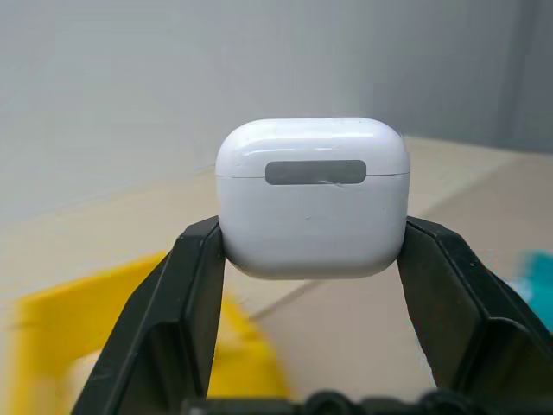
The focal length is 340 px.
From the viewpoint of this photo, the small glossy white rounded case is 8 cm away.
To grasp the small glossy white rounded case, the gripper must open about 5 cm.
